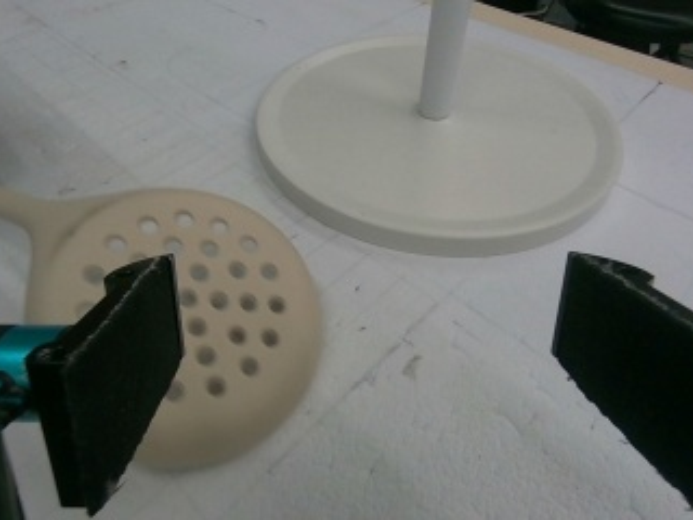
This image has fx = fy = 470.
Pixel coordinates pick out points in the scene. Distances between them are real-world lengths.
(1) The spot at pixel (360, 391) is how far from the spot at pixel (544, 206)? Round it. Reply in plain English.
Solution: Measured point to point, the spot at pixel (544, 206) and the spot at pixel (360, 391) are 13 centimetres apart.
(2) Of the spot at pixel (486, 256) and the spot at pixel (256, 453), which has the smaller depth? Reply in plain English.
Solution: Weighing the spot at pixel (486, 256) against the spot at pixel (256, 453) for camera distance, the nearer is the spot at pixel (256, 453).
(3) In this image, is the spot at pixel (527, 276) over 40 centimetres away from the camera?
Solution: No
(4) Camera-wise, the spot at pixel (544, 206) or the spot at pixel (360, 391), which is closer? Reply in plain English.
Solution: Between the spot at pixel (544, 206) and the spot at pixel (360, 391), the one more in the foreground is the spot at pixel (360, 391).
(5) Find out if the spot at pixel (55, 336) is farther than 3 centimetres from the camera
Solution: Yes
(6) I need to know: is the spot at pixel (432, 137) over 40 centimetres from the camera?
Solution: No
